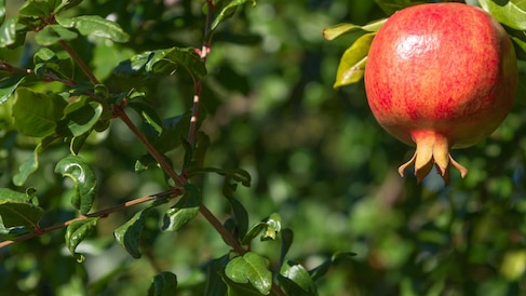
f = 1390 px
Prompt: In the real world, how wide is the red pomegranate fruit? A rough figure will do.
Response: Approximately 8 cm

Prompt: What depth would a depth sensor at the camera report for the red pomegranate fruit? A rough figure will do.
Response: Approximately 73 cm

